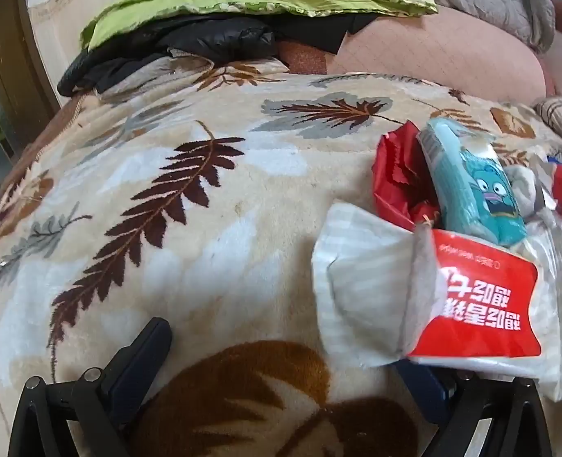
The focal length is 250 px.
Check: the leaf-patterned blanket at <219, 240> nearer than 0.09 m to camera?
No
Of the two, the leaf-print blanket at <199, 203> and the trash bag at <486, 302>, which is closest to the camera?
The trash bag is nearer the lens.
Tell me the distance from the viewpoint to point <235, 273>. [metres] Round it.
Approximately 0.12 m.
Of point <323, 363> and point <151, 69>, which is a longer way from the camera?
That would be point <151, 69>.
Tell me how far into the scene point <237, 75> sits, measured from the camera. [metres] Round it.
Somewhere near 0.35 m.
